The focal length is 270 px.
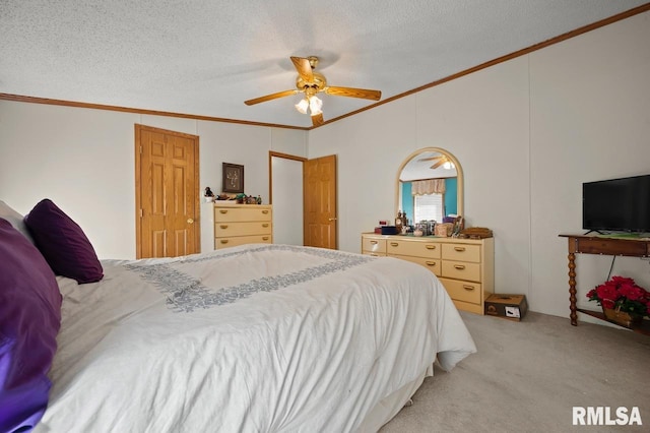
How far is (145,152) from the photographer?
368 centimetres

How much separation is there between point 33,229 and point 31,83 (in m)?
2.83

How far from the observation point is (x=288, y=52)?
8.54 feet

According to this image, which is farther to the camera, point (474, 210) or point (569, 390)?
point (474, 210)

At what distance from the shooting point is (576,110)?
259 centimetres

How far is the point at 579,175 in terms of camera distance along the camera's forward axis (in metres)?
2.56

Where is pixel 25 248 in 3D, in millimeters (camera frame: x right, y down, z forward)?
(-912, 98, 823)

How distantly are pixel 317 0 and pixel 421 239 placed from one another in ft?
8.36

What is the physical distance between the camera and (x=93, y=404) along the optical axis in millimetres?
577

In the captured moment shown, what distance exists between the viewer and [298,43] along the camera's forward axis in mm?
2461

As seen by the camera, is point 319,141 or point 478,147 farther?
point 319,141

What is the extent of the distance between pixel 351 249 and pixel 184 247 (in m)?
2.61

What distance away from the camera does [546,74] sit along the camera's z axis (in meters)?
2.74

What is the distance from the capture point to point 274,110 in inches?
161

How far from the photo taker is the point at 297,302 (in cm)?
104

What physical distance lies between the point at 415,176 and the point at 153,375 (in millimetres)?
3644

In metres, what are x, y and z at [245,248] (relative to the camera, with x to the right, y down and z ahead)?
(-0.68, 0.27, 2.30)

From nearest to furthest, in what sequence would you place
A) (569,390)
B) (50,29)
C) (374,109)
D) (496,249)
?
1. (569,390)
2. (50,29)
3. (496,249)
4. (374,109)

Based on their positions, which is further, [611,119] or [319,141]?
[319,141]

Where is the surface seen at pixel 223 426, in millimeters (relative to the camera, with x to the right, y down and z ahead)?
(-273, 566, 728)

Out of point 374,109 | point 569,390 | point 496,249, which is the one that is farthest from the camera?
point 374,109

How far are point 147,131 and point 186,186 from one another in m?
0.87

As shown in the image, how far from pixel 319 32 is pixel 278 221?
4184mm
